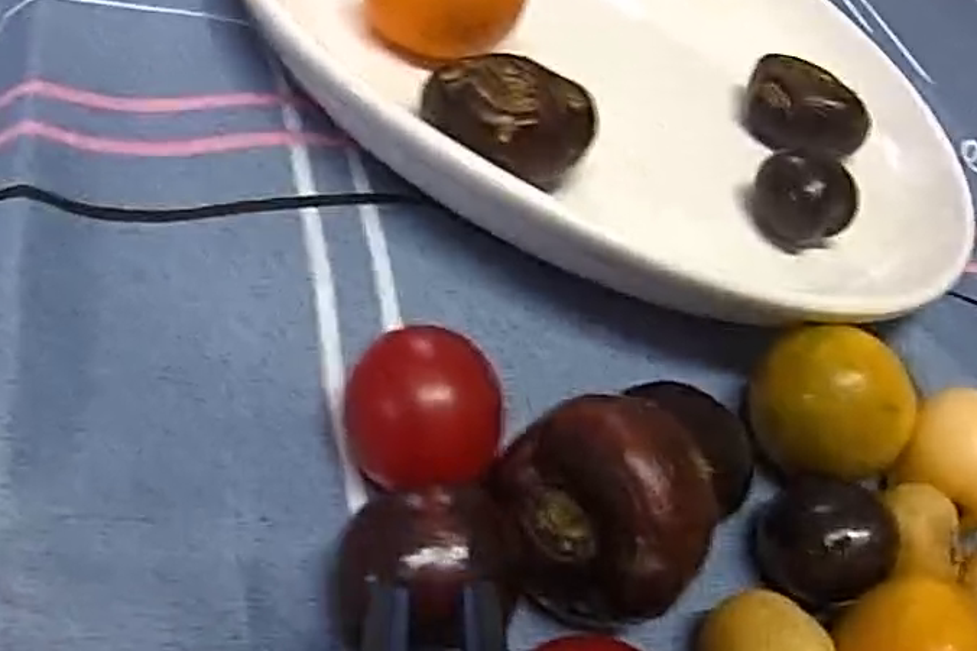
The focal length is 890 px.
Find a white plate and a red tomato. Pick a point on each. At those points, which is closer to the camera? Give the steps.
White plate: at (653, 6), depth ~ 31.5 cm
Red tomato: at (421, 392), depth ~ 15.5 cm
Compare the depths: 15.5 < 31.5
Closer: red tomato
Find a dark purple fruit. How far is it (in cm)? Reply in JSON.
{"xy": [807, 196], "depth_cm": 23.1}
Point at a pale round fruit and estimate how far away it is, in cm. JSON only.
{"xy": [967, 444], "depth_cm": 18.4}
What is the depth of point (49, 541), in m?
0.13
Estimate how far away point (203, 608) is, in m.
0.14
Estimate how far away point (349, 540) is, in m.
0.14
